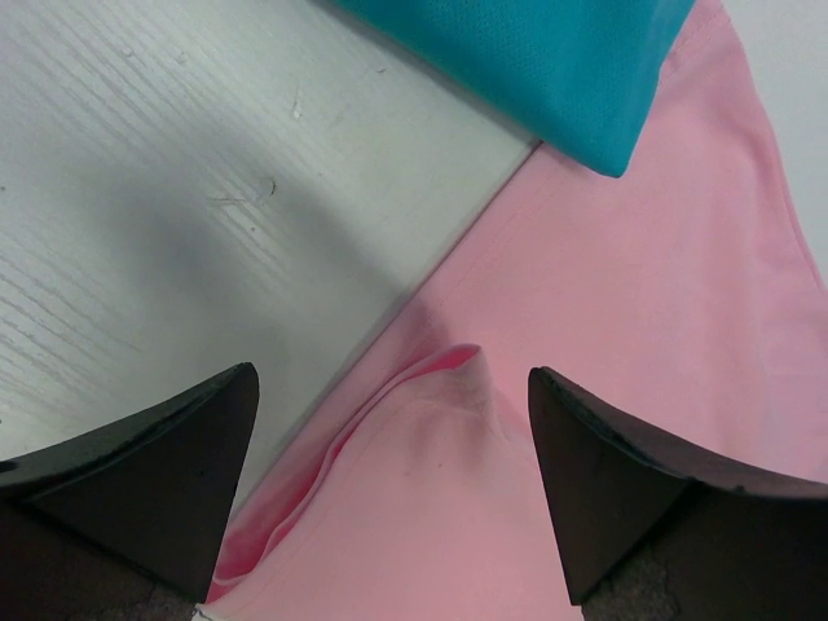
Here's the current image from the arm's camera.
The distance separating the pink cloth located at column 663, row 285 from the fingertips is 7 in.
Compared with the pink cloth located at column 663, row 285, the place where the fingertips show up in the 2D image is lower.
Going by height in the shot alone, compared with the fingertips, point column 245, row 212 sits higher.
